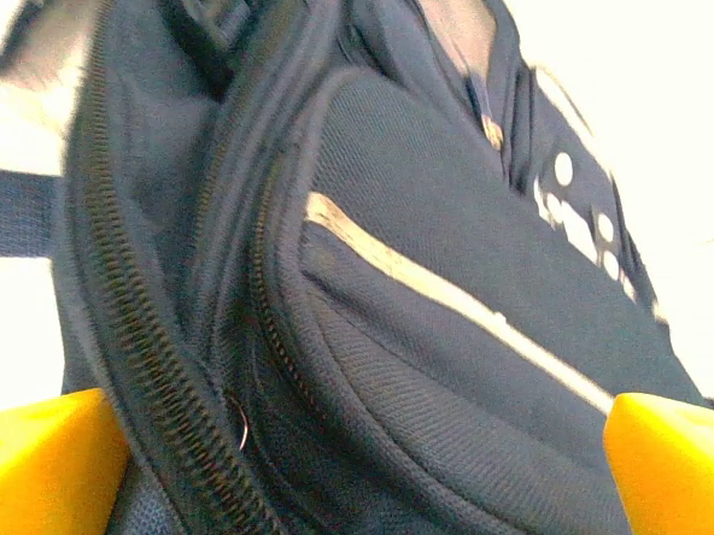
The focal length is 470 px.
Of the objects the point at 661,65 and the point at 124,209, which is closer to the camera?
the point at 124,209

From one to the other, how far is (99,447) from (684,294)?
0.737m

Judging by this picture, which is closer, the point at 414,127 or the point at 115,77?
the point at 115,77

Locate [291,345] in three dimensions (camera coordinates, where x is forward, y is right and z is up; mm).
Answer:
(99, -14, -16)

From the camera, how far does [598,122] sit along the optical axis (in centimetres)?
48.4

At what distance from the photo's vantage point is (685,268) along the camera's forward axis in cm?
64.6

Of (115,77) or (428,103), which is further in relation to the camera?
(428,103)

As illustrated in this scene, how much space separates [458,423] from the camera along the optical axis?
0.121 metres

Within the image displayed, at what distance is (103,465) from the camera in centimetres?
8.6

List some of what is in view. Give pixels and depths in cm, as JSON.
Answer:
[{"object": "heavy zipper", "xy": [161, 380], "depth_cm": 7.8}]

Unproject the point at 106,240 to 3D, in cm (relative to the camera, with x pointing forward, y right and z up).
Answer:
(8.4, -4.4, 0.5)

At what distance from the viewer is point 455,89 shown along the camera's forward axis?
237 mm

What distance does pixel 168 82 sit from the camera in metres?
0.121

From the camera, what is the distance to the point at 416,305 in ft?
0.445

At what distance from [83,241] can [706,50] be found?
0.490m

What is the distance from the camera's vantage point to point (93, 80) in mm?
100

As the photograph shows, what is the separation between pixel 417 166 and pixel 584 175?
8.69 inches

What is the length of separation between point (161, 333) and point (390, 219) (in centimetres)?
8.1
